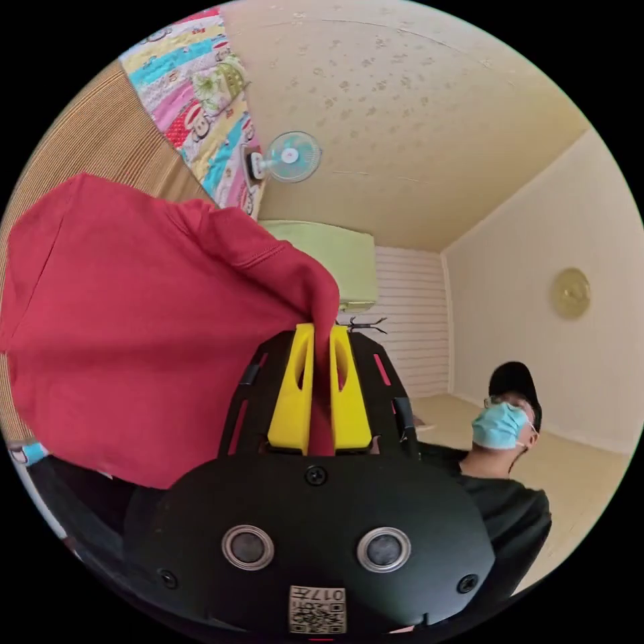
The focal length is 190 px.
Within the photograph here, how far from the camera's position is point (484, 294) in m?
1.76

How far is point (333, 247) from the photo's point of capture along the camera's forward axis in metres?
2.07

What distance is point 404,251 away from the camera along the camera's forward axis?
254.7 centimetres

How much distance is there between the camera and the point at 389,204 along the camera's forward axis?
1.65 metres

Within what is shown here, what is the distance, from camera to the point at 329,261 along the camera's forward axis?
2.06m

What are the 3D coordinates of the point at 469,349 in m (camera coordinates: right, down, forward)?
(1.869, 0.258, 2.044)

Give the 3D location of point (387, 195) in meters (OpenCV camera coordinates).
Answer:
(0.597, -1.298, 1.512)

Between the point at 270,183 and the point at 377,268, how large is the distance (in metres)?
1.74

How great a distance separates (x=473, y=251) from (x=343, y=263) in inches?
67.52

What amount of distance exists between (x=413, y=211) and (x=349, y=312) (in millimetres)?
1456

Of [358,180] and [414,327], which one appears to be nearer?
[358,180]

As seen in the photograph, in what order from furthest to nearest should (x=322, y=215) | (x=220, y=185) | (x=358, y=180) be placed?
(x=322, y=215) → (x=358, y=180) → (x=220, y=185)

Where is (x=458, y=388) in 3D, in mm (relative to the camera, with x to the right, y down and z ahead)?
(1850, 828, 2184)

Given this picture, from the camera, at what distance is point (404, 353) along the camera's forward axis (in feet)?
8.04

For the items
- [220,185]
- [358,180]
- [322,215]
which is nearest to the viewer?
[220,185]

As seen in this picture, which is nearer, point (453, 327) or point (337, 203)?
point (337, 203)

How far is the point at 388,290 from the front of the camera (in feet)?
8.20

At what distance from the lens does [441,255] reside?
2.58 m

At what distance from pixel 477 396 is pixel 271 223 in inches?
125.97

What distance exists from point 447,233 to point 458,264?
469mm

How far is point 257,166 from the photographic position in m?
0.93

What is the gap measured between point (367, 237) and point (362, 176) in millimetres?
932
